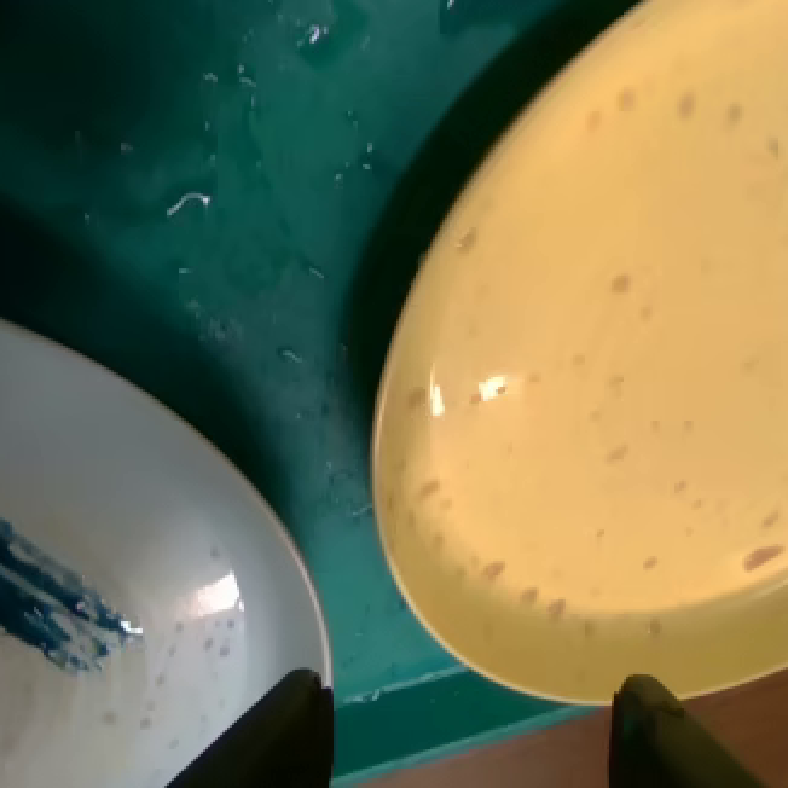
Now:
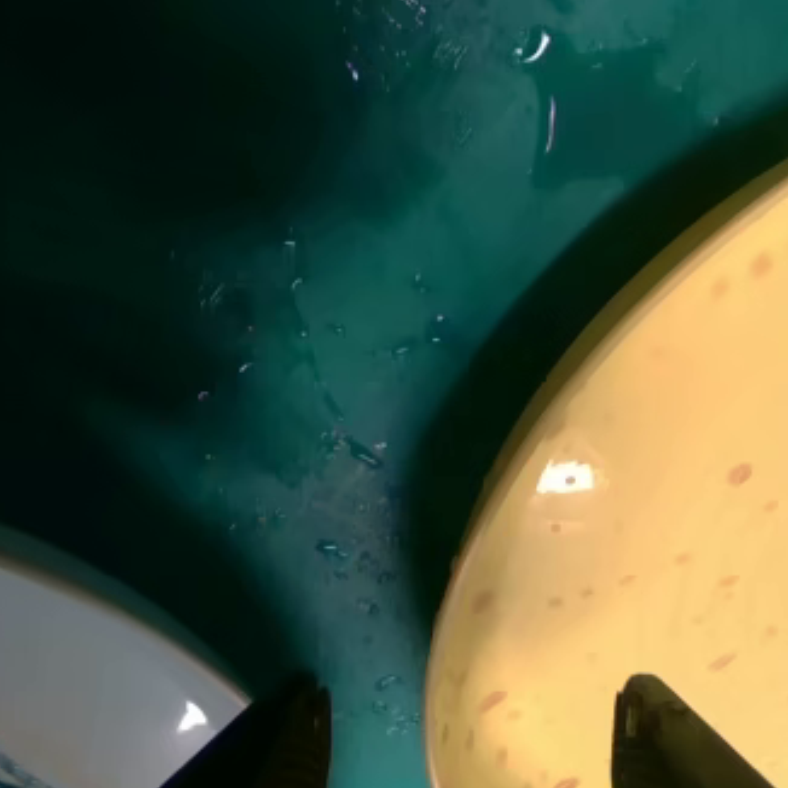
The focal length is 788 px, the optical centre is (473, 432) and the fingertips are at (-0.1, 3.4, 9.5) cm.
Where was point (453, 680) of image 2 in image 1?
[393, 472]
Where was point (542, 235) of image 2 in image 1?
[450, 75]
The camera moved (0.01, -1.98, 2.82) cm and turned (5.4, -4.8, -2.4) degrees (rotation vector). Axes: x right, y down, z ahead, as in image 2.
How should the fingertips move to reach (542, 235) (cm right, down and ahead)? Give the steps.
In image 1: (450, 75)
Lens distortion: small
Without the rotation = (450, 75) rotated by (-5.4, 4.8, 2.4) degrees = (529, 161)
Shift in y = 161 - 235 = -74 px
Pixels from centre = 161 - 432 = -271 px
Depth = (focal length * move down - pixels from centre * move ahead) / shift = (788 * (-1.98) - (-271) * 2.82) / (-74) = (-1560.24 - (-764.22)) / (-74) = -796.02 / (-74) = 10.8 cm
Right of the camera = (x - centre x) * depth / focal length = (542 - 473) * 10.8 / 788 = 0.9 cm
Down from the camera = (y - centre y) * depth / focal length = (235 - 432) * 10.8 / 788 = -2.7 cm
From the fingertips = (right, down, depth) - fingertips = (0.9, -2.7, 10.8) - (-0.1, 3.4, 9.5) = (1.0, -6.1, 1.3) cm
Between the fingers? no
